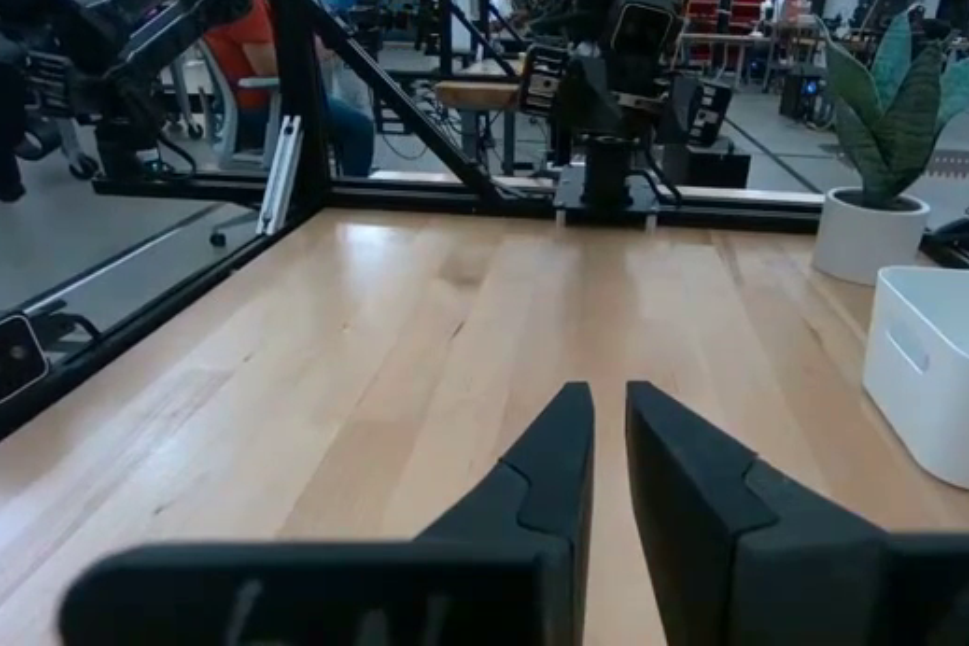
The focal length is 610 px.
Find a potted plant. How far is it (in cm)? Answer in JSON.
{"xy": [904, 96], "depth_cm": 51.6}
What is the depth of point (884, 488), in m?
0.334
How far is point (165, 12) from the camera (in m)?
0.617
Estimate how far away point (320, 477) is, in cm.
32.2
